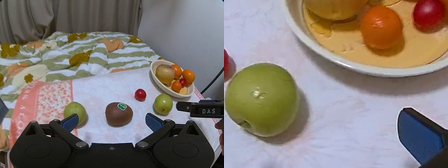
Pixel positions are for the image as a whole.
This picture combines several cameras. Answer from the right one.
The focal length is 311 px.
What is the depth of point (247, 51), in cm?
28.6
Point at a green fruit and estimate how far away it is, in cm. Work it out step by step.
Location: (262, 100)
Edges: (233, 75), (294, 121)
Apparent span = √((294 - 233)² + (121 - 75)²) = 76 px
Actual span ≈ 5.4 cm
Depth = focal length × actual span / apparent span = 311 × 5.4 / 76 = 22.1 cm
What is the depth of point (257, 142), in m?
0.23
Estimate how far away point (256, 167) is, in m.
0.21
